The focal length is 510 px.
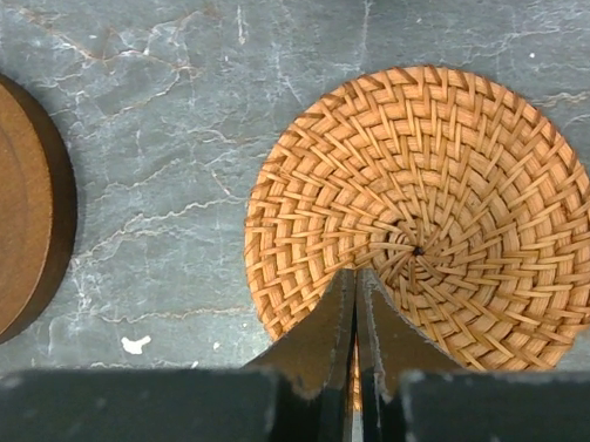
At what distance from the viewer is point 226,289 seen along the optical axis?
173 millimetres

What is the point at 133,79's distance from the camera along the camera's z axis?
182 millimetres

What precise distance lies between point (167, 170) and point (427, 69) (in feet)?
0.304

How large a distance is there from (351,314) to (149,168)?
0.342ft

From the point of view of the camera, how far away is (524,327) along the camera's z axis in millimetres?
136

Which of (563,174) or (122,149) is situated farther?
(122,149)

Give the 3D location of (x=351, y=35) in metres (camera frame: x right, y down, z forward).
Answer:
(0.018, -0.058, 0.158)

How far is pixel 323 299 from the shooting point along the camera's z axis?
113mm

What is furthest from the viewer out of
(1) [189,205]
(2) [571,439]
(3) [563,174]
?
(1) [189,205]

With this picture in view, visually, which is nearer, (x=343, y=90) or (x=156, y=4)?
(x=343, y=90)

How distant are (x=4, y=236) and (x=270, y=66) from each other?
0.110 meters

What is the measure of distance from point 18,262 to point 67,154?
4.1 centimetres

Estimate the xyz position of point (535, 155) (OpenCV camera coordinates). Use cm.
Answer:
(6.8, -1.9, 13.6)

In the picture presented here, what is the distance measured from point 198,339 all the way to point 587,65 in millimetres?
150

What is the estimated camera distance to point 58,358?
194 millimetres

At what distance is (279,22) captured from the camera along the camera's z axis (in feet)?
0.543

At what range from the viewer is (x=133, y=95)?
183mm

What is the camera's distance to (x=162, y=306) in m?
0.180

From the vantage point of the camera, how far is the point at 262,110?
168mm

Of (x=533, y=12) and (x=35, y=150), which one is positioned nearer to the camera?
(x=533, y=12)

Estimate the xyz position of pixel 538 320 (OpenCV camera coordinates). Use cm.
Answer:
(6.9, 2.8, 13.5)

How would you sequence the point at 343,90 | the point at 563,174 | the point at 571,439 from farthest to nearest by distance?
the point at 343,90
the point at 563,174
the point at 571,439
